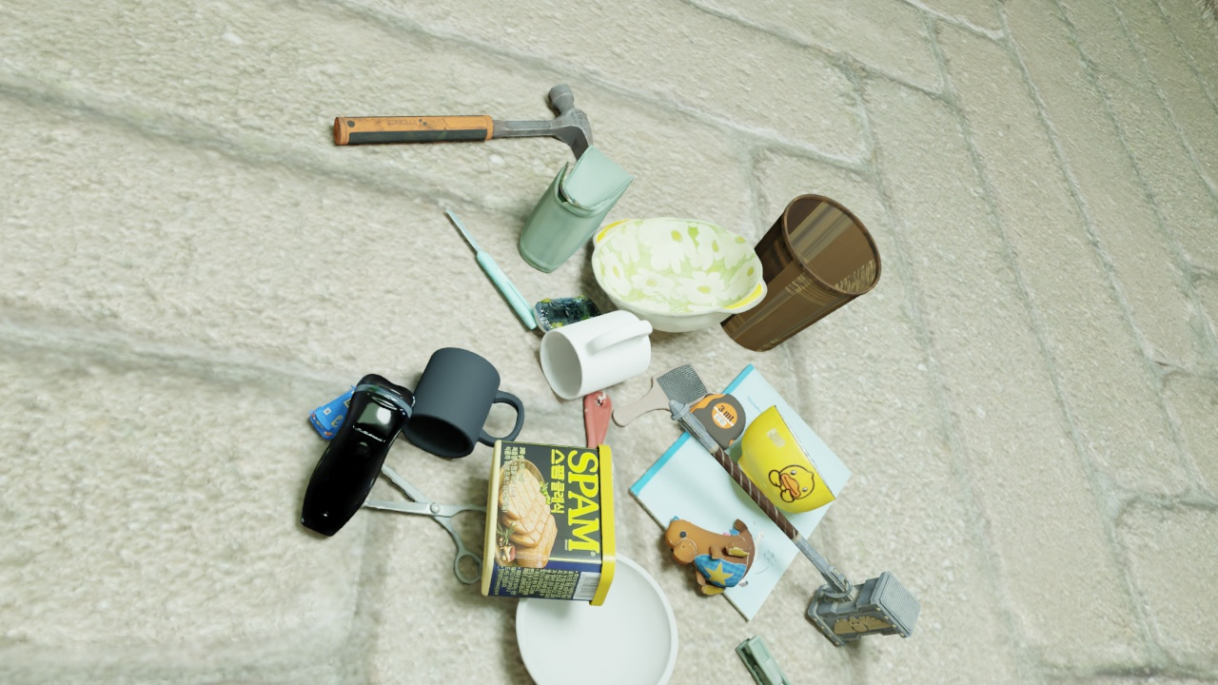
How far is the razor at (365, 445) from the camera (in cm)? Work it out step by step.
Edge pixels: (392, 382), (317, 532)
True size parallel to the image plane: about 14.4 cm
Size in the image = sqrt((392 - 317)^2 + (532 - 382)^2) = 168 px
Focal length: about 870 px
Depth = focal length * true size / size in the image = 870 * 14.4 / 168 = 74.6 cm
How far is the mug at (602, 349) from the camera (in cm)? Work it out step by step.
Edge pixels: (541, 368), (652, 331)
True size parallel to the image plane: about 12.0 cm
Size in the image = sqrt((652 - 541)^2 + (368 - 331)^2) = 117 px
Depth = focal length * true size / size in the image = 870 * 12.0 / 117 = 89.2 cm
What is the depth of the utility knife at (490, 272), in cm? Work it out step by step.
Edge pixels: (447, 209), (536, 328)
True size parallel to the image plane: about 16.1 cm
Size in the image = sqrt((536 - 447)^2 + (328 - 209)^2) = 149 px
Depth = focal length * true size / size in the image = 870 * 16.1 / 149 = 94.0 cm
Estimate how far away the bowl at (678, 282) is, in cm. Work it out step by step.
Edge pixels: (593, 276), (763, 276)
True size parallel to the image plane: about 19.2 cm
Size in the image = 763 - 593 = 170 px
Depth = focal length * true size / size in the image = 870 * 19.2 / 170 = 98.3 cm
